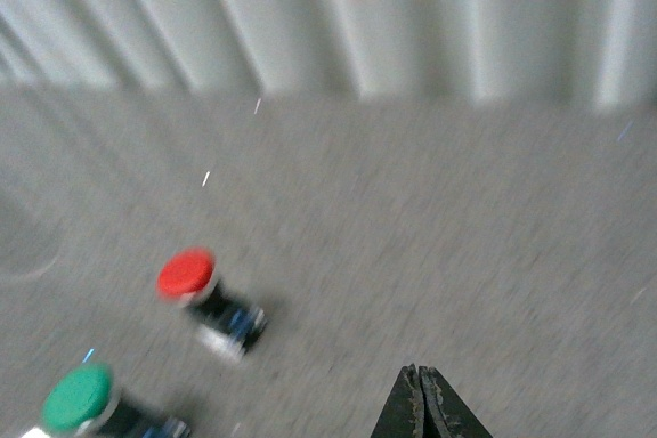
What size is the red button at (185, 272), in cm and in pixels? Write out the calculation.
Physical span ≈ 3.6 cm
Opposite edges: (158, 282), (214, 262)
Span in the image = sqrt((214 - 158)^2 + (282 - 262)^2) = 59 px
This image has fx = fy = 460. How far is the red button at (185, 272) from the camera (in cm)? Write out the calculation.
Distance from the camera = focal length * physical span / span in the image = 460 * 3.6 / 59 = 28.1 cm
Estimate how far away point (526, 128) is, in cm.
40.8
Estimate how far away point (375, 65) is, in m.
0.50
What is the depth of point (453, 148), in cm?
41.7
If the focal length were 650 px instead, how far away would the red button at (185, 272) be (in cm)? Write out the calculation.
Distance from the camera = focal length * physical span / span in the image = 650 * 3.6 / 59 = 39.7 cm
